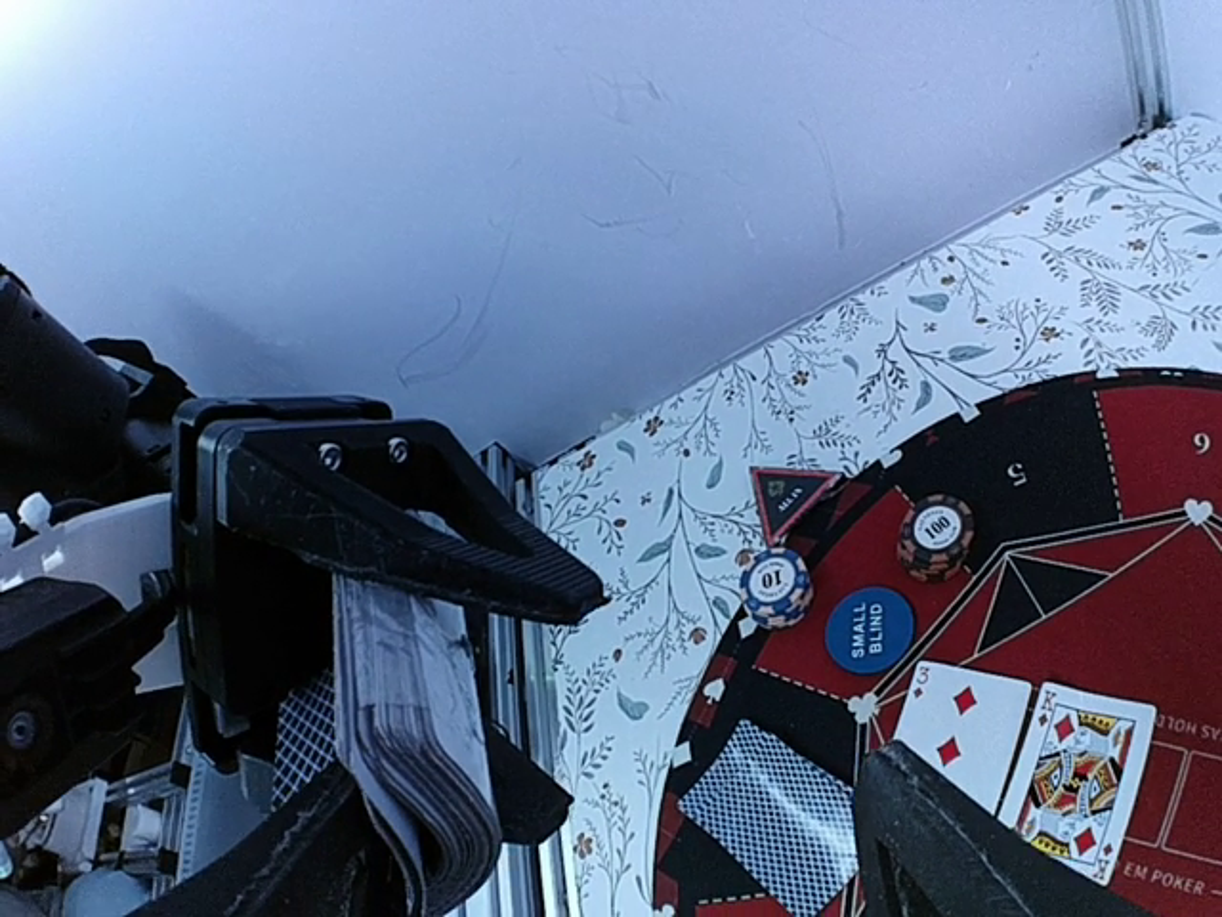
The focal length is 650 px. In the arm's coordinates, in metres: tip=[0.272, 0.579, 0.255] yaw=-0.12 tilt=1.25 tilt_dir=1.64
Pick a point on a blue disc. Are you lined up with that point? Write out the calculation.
Blue disc: pixel (871, 621)
Spot straight below the gripper: (881, 870)
Gap right in the image: about 0.021 m
Gap up in the image: about 0.127 m
Image right, in the arm's axes = (cos(yaw), sin(yaw)) = (cos(-0.12), sin(-0.12)) = (0.993, -0.120)
Image up, in the arm's axes = (-sin(yaw), cos(yaw)) = (0.120, 0.993)
Move = gap right * image right + gap up * image up = 0.021 * (0.993, -0.120) + 0.127 * (0.120, 0.993) = (0.036, 0.124) m
Target = tip + move = (0.272, 0.579) + (0.036, 0.124) = (0.308, 0.703) m
Distance to move = sqrt(0.036^2 + 0.124^2) = 0.129 m
Lined up (within 0.02 m)? 0.129 >= 0.02, so no
